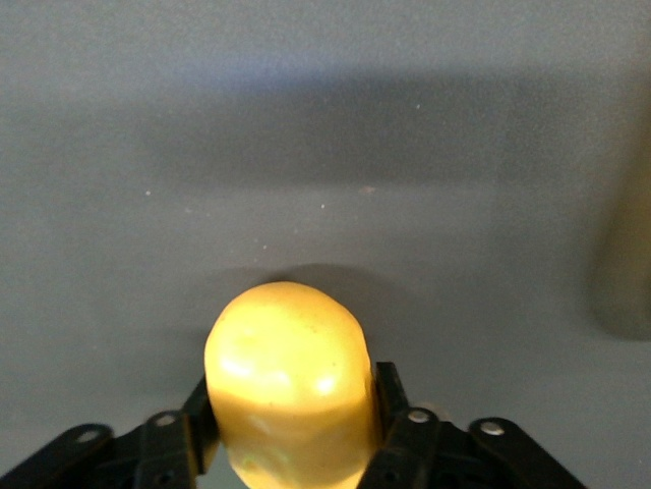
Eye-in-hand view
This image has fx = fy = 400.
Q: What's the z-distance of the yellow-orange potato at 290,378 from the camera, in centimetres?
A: I'd estimate 12 centimetres.
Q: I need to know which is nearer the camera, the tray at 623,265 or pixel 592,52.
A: Going with pixel 592,52.
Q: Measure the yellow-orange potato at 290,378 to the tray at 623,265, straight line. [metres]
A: Roughly 0.13 metres in a straight line.
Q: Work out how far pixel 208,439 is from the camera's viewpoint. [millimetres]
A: Roughly 129 millimetres.
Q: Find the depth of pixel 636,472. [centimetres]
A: Depth: 21 centimetres.
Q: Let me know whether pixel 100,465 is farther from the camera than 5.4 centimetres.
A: Yes
